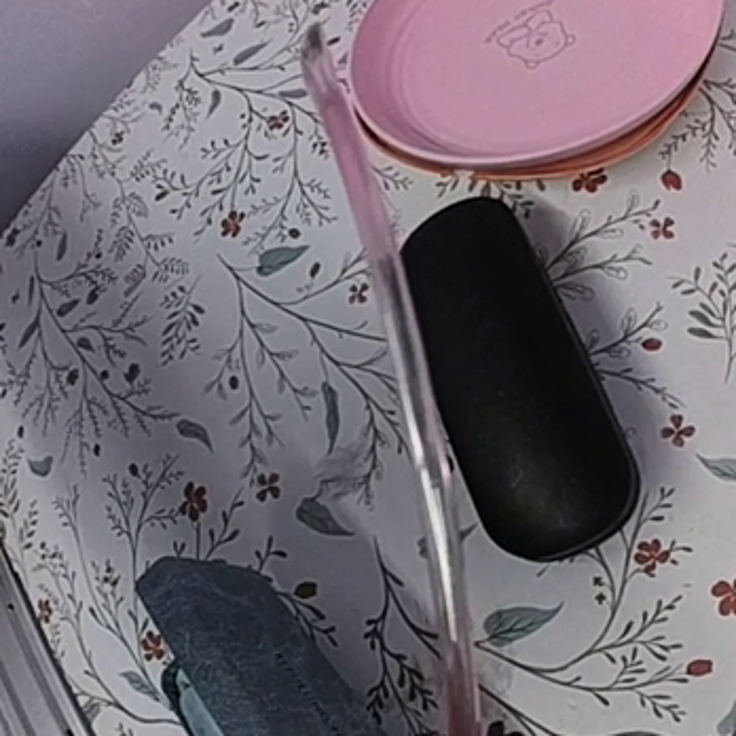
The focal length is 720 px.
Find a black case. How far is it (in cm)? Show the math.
Position in the image: (538, 445)
Edge pixels: (441, 411), (584, 349)
Size in pixels = sqrt((584 - 441)^2 + (411 - 349)^2) = 156 px
True size: about 6.0 cm
Distance from the camera = focal length * true size / size in pixels = 720 * 6.0 / 156 = 27.7 cm
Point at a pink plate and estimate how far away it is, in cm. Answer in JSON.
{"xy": [553, 22], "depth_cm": 34.5}
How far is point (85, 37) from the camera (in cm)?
52.1
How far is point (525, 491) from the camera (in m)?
0.256
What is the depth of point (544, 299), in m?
0.276
